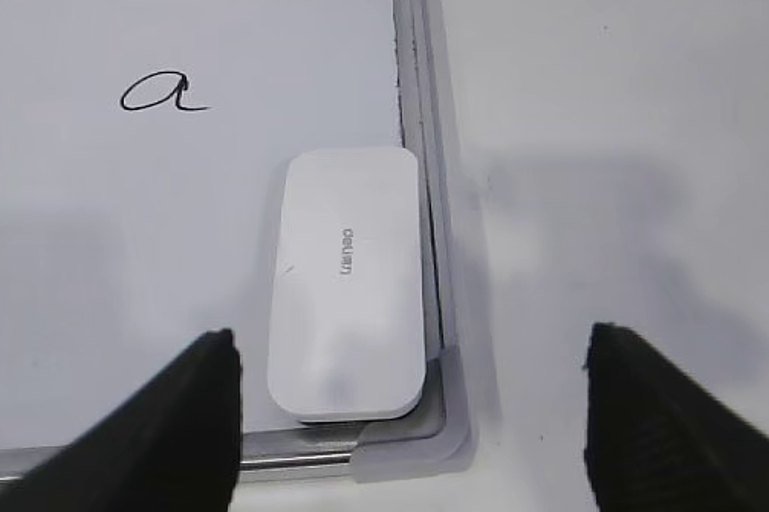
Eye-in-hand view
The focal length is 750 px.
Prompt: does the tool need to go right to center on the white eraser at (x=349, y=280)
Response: no

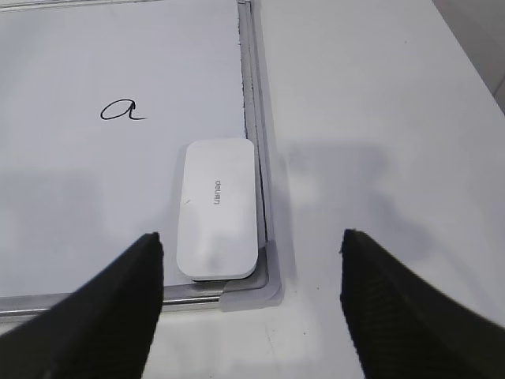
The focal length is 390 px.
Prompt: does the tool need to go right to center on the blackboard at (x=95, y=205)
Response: no

